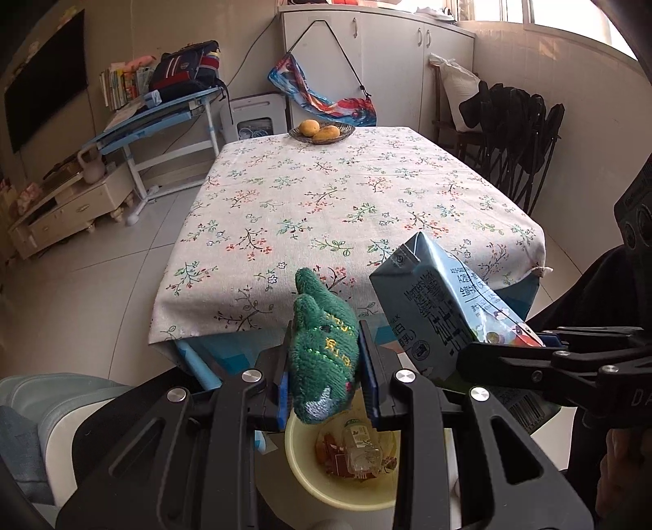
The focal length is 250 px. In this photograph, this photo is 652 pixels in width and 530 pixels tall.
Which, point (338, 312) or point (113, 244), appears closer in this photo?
point (338, 312)

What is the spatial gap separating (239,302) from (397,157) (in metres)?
0.39

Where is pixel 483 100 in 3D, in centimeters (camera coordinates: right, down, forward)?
(75.6, -78.6, 82.5)

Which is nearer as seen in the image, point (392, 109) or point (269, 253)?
point (269, 253)

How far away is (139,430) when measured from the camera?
44 mm

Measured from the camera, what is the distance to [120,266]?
0.90m

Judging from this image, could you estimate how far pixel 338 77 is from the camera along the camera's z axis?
106.3cm

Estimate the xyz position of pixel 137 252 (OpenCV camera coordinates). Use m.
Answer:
(-0.890, -0.057, 0.955)

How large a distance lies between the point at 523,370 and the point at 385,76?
1.52m

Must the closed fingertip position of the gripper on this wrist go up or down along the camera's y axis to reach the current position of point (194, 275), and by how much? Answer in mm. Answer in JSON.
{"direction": "up", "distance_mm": 24}

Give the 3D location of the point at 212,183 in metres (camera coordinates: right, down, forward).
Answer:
(-0.191, -0.138, 0.382)

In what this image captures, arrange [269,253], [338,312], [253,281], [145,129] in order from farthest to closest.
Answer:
[145,129] → [269,253] → [253,281] → [338,312]

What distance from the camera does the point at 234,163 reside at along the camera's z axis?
444mm

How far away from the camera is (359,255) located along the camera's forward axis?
239 millimetres

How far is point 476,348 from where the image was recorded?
89 mm

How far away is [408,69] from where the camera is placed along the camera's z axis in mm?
1062

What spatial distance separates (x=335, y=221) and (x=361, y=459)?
0.37 meters

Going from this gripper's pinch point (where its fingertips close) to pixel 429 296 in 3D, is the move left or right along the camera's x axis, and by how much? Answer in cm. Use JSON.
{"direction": "right", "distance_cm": 5.2}

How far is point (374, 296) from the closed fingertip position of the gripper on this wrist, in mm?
112

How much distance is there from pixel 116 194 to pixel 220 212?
56.35 inches

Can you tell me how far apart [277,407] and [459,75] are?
5.357 feet

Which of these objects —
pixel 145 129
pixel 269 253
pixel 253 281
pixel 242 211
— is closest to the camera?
pixel 253 281

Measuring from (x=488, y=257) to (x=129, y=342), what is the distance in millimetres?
964

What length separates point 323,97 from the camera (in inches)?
44.32

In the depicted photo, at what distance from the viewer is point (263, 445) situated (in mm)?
273

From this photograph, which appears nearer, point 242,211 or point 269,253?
point 269,253

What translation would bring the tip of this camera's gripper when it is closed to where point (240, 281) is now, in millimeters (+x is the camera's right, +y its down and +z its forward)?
(-76, -20, 90)
